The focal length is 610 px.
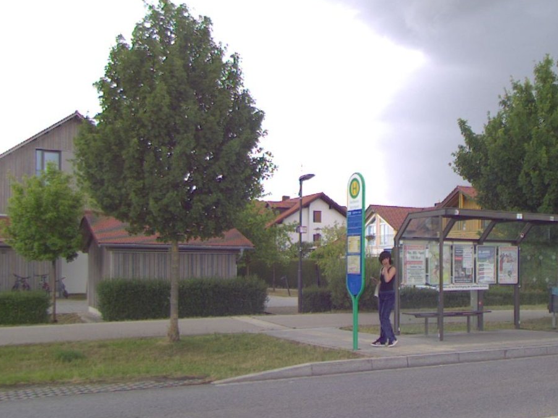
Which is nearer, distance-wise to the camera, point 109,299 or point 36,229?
point 109,299

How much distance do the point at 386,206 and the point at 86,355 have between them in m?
48.1

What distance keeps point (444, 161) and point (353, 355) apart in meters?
9.14

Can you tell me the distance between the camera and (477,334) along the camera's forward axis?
11.8 m

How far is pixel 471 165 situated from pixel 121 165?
9564 millimetres

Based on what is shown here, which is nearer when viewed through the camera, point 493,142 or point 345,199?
point 345,199

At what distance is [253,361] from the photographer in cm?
947

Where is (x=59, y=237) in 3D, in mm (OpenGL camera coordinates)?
(-6974, -893, -19903)

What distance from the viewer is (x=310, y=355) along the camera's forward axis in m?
9.96

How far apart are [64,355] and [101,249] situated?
9.62 metres

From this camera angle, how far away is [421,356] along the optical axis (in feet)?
31.1

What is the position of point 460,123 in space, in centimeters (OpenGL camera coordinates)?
(495, 222, -1645)

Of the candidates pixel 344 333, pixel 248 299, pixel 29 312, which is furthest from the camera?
pixel 248 299

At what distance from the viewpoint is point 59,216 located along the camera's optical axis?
20.7m

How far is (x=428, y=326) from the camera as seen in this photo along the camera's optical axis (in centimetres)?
1441

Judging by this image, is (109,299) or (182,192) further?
(109,299)

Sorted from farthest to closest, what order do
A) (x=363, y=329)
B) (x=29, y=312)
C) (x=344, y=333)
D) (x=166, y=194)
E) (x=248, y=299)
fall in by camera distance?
(x=248, y=299)
(x=29, y=312)
(x=363, y=329)
(x=344, y=333)
(x=166, y=194)

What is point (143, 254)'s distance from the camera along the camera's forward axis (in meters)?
19.4

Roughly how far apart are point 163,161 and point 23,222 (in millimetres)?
10524

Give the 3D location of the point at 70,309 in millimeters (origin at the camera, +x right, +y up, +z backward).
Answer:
(-7746, -3633, -23001)

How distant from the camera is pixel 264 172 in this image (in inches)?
480

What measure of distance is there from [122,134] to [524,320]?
36.3 feet

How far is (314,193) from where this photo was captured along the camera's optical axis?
74.7 meters
